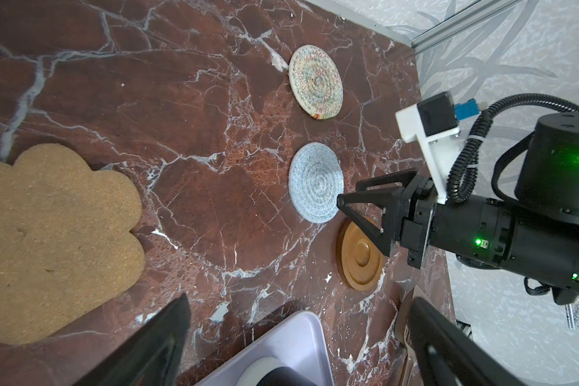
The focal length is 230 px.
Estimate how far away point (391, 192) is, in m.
0.225
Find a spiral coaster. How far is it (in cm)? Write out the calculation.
Location: (316, 175)
Edge pixels: (316, 142), (316, 222)
Size in pixels = 222 - 142 = 80 px
Real size ~ 10.7 cm
Depth = focal length * real size / size in pixels = 230 * 10.7 / 80 = 30.8 cm
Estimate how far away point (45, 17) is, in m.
0.181
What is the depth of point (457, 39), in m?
0.575
